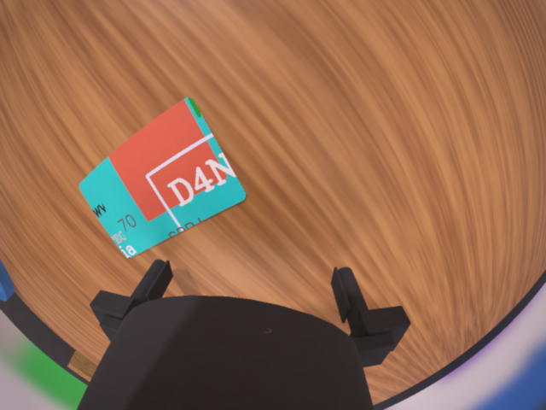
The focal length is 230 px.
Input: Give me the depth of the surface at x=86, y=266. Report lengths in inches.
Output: 4.8in
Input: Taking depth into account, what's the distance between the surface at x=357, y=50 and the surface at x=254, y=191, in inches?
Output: 3.2in
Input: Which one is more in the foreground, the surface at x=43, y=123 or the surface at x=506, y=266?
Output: The surface at x=43, y=123
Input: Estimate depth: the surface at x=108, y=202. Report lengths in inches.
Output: 4.1in
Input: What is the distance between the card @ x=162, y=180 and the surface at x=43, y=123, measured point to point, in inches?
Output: 3.7in
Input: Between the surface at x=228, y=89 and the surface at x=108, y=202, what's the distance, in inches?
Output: 3.4in
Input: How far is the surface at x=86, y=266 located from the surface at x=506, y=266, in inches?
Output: 15.1in
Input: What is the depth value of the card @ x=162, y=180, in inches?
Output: 4.0in
